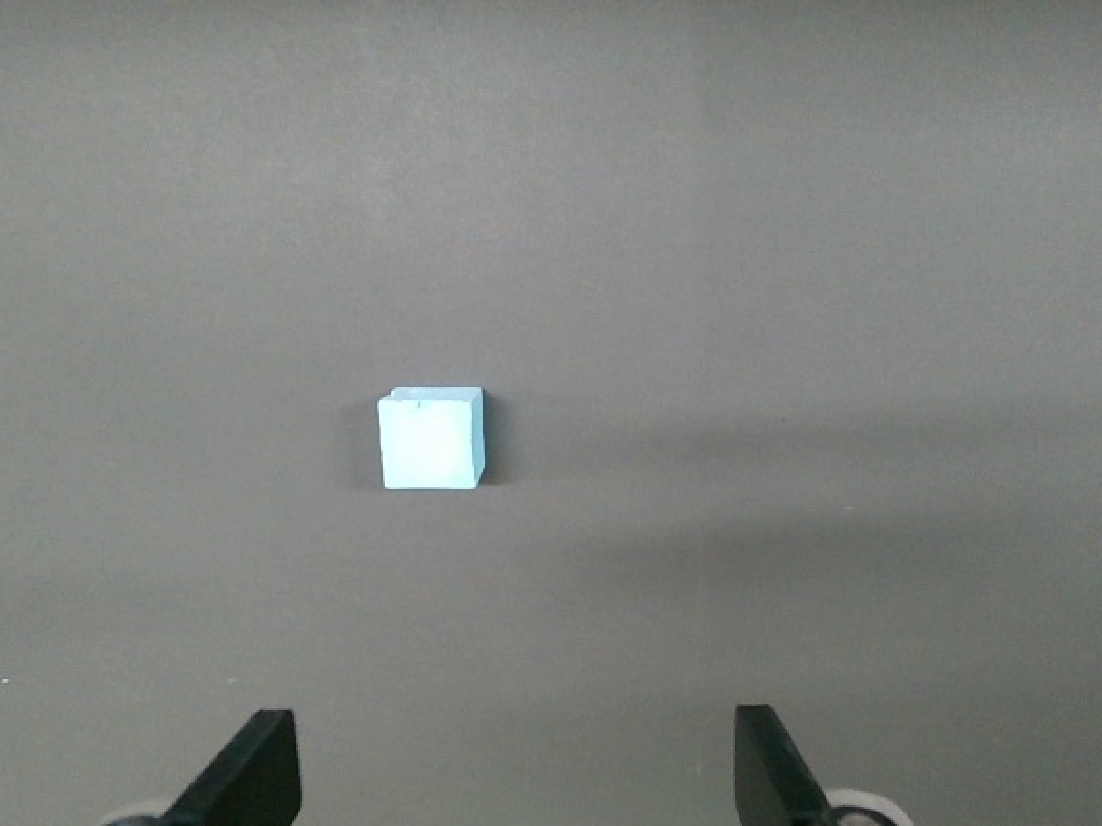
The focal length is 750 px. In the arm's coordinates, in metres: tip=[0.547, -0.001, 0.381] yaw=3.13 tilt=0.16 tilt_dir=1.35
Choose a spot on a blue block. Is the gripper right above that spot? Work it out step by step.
Blue block: at (430, 424)
Going straight down, the gripper lands at: (570, 426)
Gap right in the picture ≈ -0.087 m
Gap up in the picture ≈ 0.014 m
Picture right, in the arm's axes = (cos(yaw), sin(yaw)) = (cos(3.13), sin(3.13)) = (-1.000, 0.012)
Picture up, in the arm's axes = (-sin(yaw), cos(yaw)) = (-0.012, -1.000)
Move = gap right * picture right + gap up * picture up = -0.087 * (-1.000, 0.012) + 0.014 * (-0.012, -1.000) = (0.087, -0.015) m
Goal = tip + move = (0.547, -0.001) + (0.087, -0.015) = (0.634, -0.016) m
Length of the move = sqrt(0.087^2 + (-0.015)^2) = 0.088 m
Lined up (within 0.02 m)? 0.088 >= 0.02, so no
